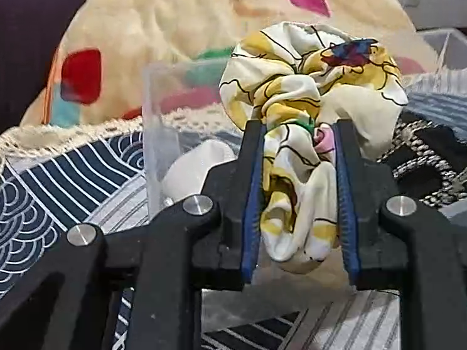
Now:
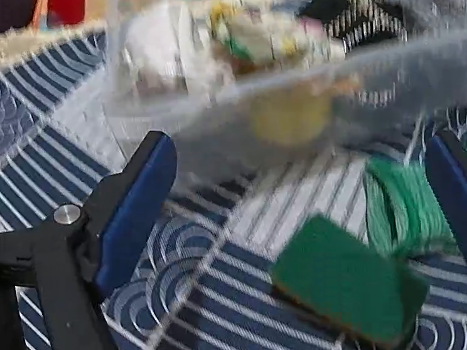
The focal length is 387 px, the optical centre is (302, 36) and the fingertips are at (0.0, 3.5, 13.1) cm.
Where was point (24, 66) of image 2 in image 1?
[43, 167]
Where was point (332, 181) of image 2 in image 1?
[373, 319]
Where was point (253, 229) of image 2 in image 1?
out of view
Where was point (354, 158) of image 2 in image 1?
[392, 298]
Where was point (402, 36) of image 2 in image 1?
[448, 177]
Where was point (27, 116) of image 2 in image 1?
[49, 227]
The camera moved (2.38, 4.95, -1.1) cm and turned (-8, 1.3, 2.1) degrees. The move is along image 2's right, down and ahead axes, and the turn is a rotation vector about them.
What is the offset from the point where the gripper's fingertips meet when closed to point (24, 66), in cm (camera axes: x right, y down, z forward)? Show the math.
In image 1: (43, 167)
Lens distortion: too large to triangulate
Depth ~ 24.7 cm
Right of the camera ~ -21.9 cm
Down from the camera ~ 2.4 cm
Offset = (right, down, depth) - fingertips = (-21.9, 2.4, 24.7) - (0.0, 3.5, 13.1) = (-21.9, -1.1, 11.6) cm
If I closed now, would that point be between the fingertips? no
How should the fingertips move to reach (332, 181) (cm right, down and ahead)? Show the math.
In image 1: (373, 319)
Lens distortion: too large to triangulate
Depth ~ 20.2 cm
Right of the camera ~ 1.7 cm
Down from the camera ~ 8.0 cm
Offset = (right, down, depth) - fingertips = (1.7, 8.0, 20.2) - (0.0, 3.5, 13.1) = (1.7, 4.5, 7.1) cm
If I closed now, would that point be between the fingertips? no
